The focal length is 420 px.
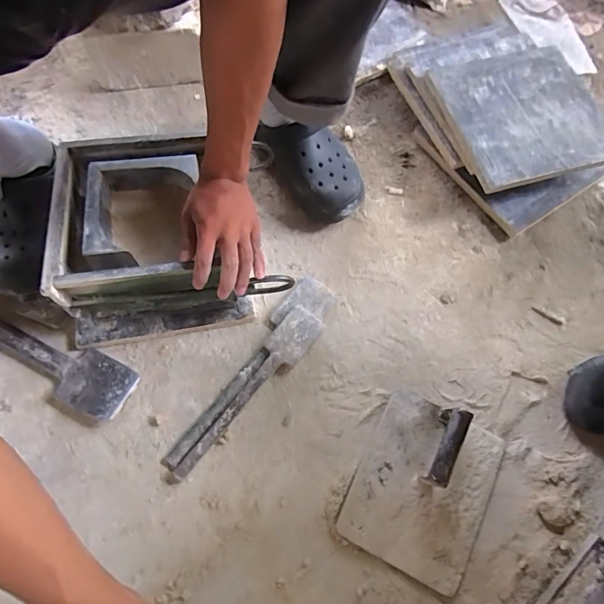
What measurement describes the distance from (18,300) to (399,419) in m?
0.570

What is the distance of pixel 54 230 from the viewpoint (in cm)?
52.6

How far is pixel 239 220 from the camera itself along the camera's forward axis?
51.5 cm

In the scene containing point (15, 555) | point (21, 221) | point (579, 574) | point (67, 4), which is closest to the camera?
point (15, 555)

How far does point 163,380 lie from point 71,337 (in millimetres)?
150

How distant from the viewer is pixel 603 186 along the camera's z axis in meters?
0.736

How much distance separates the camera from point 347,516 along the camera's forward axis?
53.6 cm

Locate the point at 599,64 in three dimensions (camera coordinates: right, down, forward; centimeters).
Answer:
(59.2, -47.3, 83.4)

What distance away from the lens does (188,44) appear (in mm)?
713

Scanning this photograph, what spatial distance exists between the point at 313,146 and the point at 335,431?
432 millimetres

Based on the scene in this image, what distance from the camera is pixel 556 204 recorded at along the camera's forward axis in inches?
27.06

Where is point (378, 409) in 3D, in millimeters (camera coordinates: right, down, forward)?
(109, 153, 591)

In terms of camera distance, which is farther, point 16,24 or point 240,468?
point 240,468

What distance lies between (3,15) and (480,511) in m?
0.777

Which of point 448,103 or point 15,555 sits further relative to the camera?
point 448,103

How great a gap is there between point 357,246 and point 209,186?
0.270 meters

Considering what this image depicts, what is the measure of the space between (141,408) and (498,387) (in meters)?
0.509

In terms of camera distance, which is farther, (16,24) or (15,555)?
(16,24)

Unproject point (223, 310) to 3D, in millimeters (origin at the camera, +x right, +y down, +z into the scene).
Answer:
(-114, 13, 607)

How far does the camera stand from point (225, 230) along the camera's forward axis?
50.4 cm

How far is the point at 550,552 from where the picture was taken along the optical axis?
0.532m

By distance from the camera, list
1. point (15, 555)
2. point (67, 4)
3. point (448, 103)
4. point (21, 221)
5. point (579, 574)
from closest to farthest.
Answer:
point (15, 555), point (67, 4), point (579, 574), point (21, 221), point (448, 103)

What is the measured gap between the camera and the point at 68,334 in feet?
1.971
